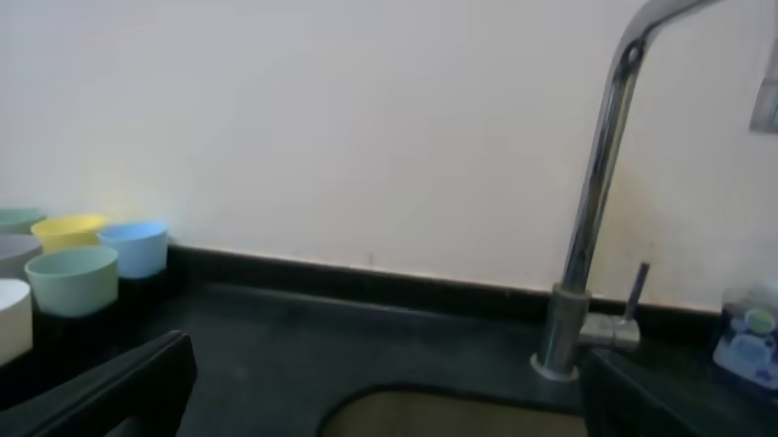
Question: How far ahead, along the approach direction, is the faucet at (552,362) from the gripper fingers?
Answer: 21 cm

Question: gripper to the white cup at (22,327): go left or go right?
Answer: left

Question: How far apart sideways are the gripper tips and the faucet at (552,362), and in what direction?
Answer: 16 cm to the right

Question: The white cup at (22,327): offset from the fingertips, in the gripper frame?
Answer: 31 cm to the left, 16 cm down and 18 cm forward

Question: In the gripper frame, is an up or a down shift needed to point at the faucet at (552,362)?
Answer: down

